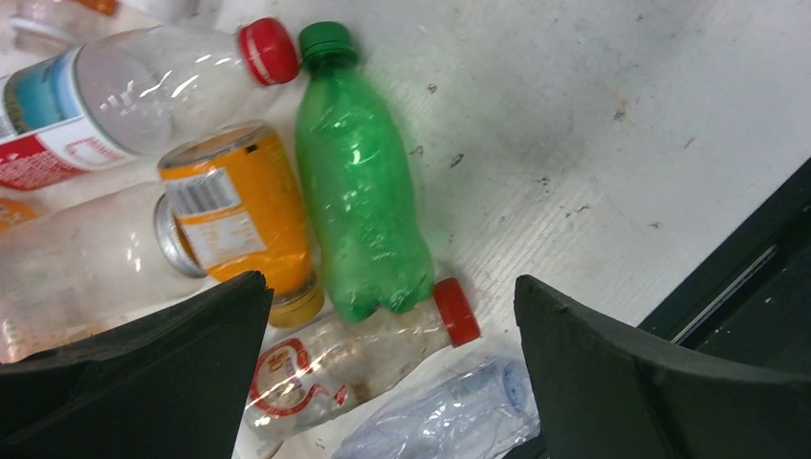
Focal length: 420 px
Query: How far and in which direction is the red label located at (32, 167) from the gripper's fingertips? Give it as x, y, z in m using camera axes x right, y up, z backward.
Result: [-0.204, 0.055, -0.081]
